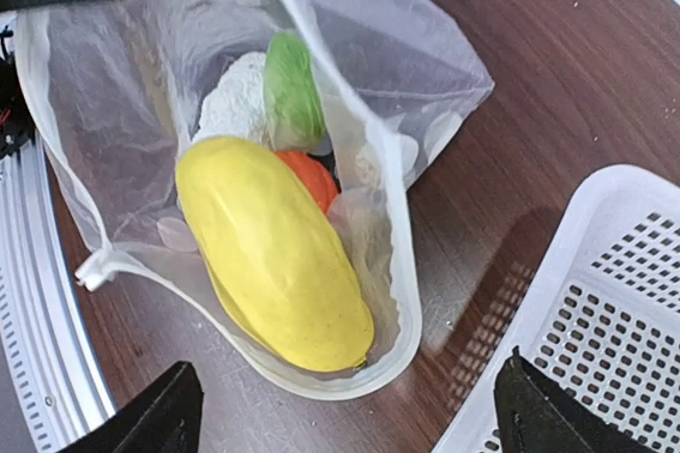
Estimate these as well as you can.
Compared with the jaws, the white basket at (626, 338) is off to the right.
Along the gripper's pointing direction, the white basket lies ahead of the fingertips by 10 cm.
